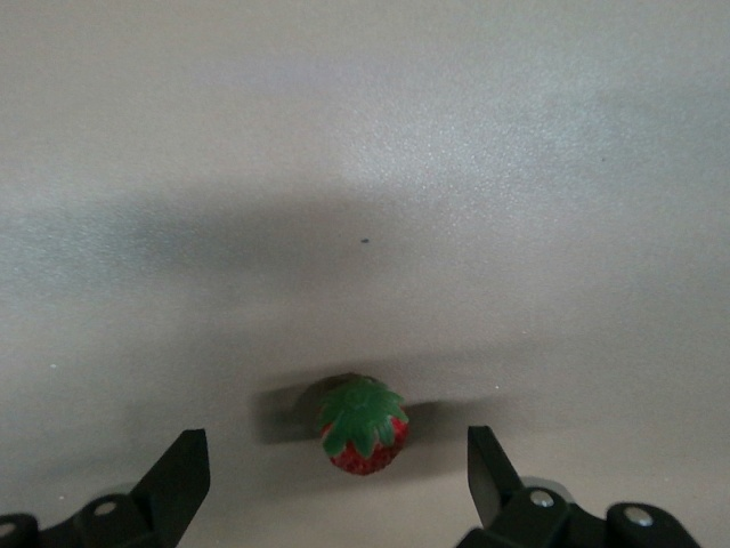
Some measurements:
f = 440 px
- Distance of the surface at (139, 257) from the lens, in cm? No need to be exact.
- 15 centimetres
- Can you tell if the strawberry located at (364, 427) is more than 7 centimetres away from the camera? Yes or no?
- yes
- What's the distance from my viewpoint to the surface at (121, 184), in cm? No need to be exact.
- 15 centimetres
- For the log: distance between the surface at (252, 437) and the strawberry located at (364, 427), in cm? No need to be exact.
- 5 centimetres
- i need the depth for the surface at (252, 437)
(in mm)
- 166 millimetres
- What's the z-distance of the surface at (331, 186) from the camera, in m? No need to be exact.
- 0.15 metres
